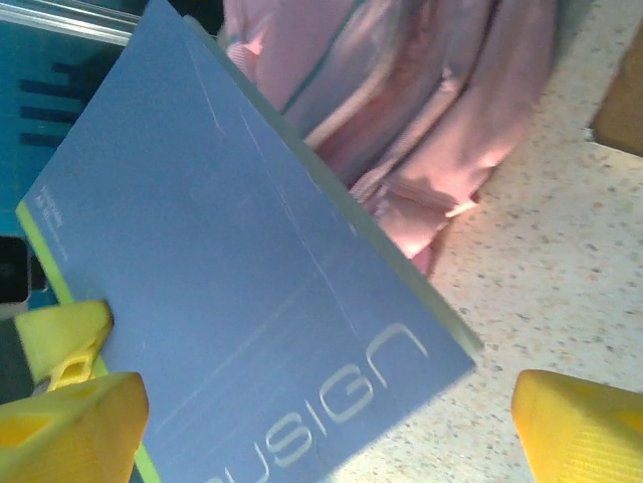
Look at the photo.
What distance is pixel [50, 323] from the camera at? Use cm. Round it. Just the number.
18
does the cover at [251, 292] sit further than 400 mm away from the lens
no
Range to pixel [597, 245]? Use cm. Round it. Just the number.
18
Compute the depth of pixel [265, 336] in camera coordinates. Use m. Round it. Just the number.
0.15
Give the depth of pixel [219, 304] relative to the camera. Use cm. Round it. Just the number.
16
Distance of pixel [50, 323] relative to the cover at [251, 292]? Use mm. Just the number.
102
